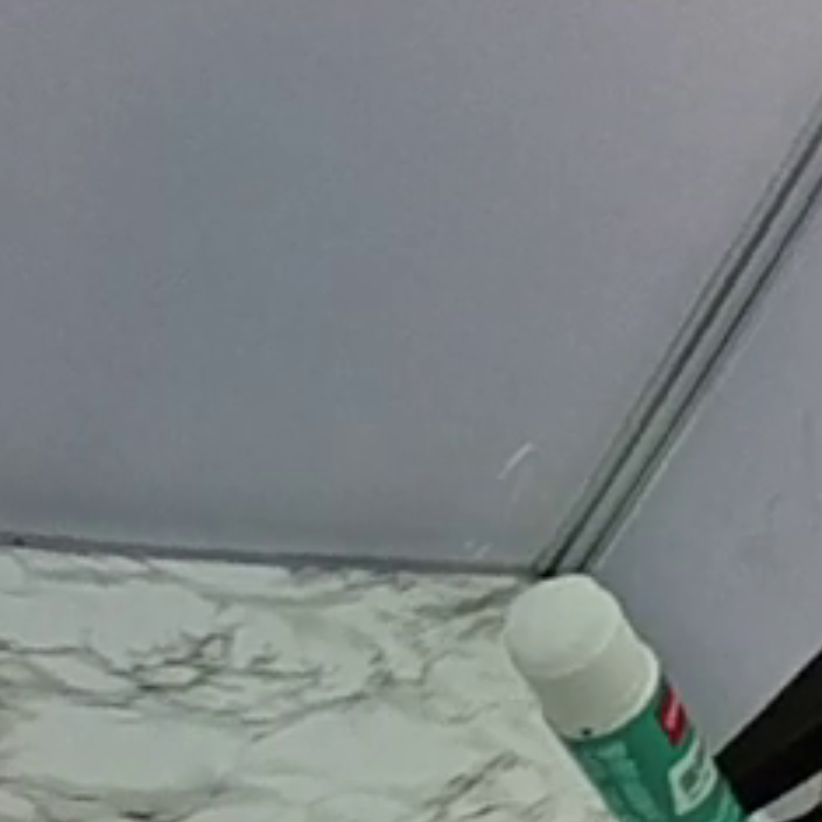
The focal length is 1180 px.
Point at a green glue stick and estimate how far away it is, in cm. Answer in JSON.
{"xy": [596, 683], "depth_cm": 16.5}
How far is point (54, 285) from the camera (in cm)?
56.6
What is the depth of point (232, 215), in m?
0.608
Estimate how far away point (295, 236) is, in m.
0.641
